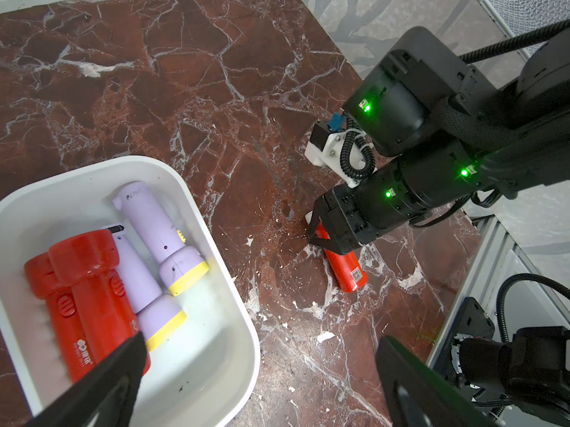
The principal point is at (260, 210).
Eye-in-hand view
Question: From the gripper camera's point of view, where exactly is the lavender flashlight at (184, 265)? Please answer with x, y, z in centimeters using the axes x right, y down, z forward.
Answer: [-7.6, 5.1, 24.2]

